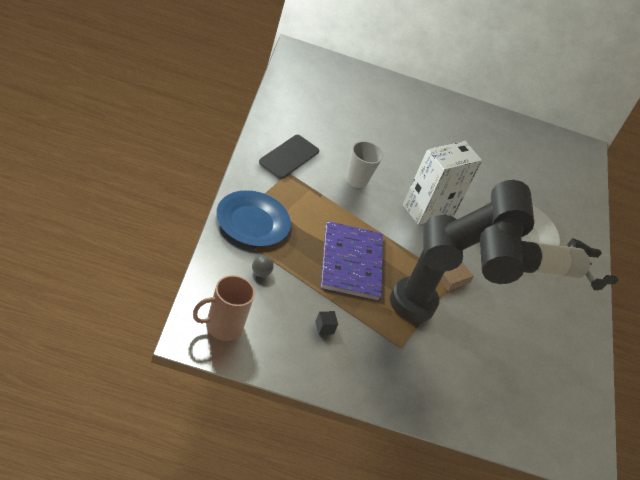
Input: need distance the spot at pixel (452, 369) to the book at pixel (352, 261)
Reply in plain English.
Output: Approximately 0.30 m.
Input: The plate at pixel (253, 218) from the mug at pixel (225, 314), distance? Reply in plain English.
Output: Just about 0.33 m.
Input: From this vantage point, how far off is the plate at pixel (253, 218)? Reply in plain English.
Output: Its depth is about 2.08 m.
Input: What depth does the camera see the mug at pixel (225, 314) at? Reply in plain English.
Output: It's roughly 1.80 m from the lens.
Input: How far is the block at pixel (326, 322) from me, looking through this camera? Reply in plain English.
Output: The block at pixel (326, 322) sits about 1.91 m away.
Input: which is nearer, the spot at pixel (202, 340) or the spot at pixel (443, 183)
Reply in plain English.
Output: Pretty sure it's the spot at pixel (202, 340).
